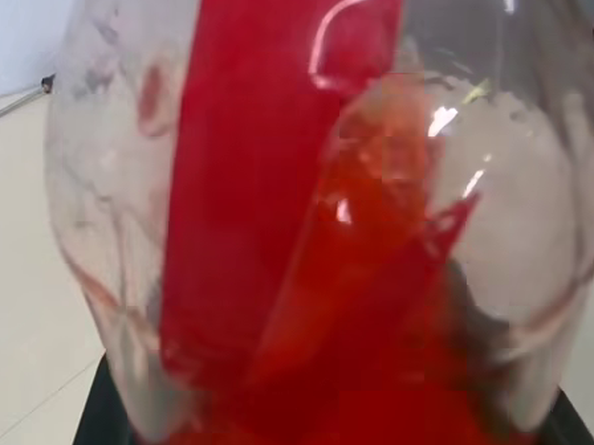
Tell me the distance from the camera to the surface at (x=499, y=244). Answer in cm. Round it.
approx. 19 cm
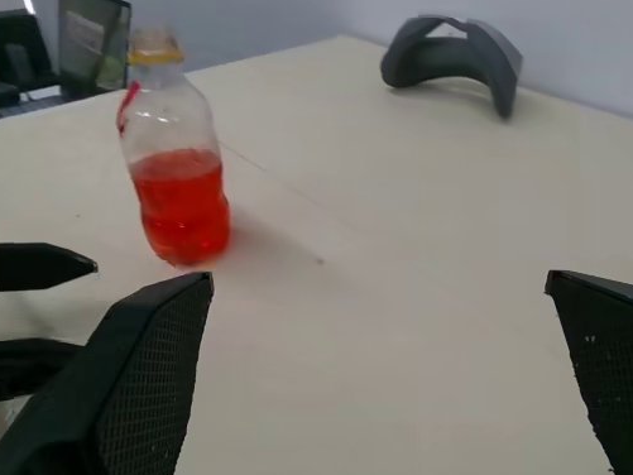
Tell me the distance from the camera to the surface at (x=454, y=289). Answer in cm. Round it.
approx. 34 cm
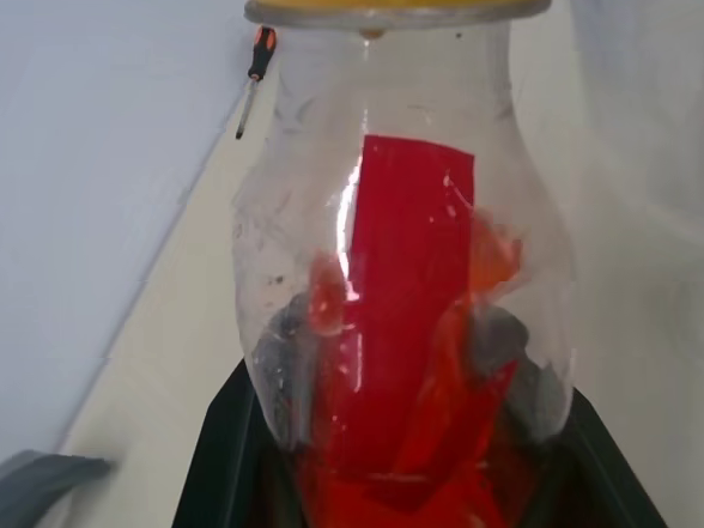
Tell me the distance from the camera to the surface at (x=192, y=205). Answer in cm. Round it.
approx. 57 cm
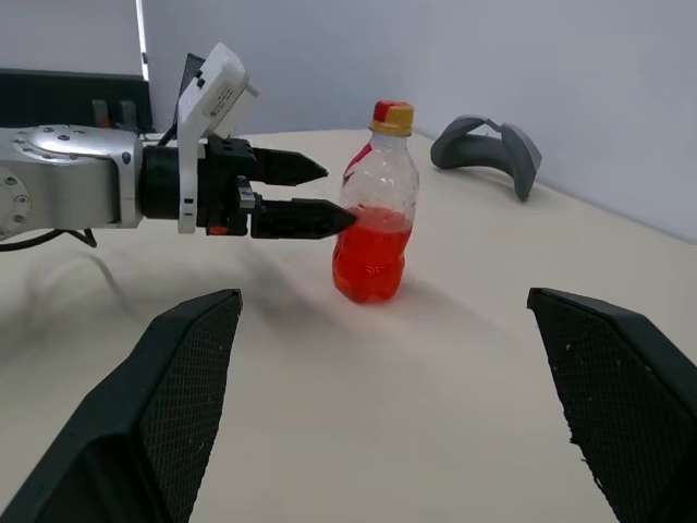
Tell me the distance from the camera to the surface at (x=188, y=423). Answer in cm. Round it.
approx. 7 cm
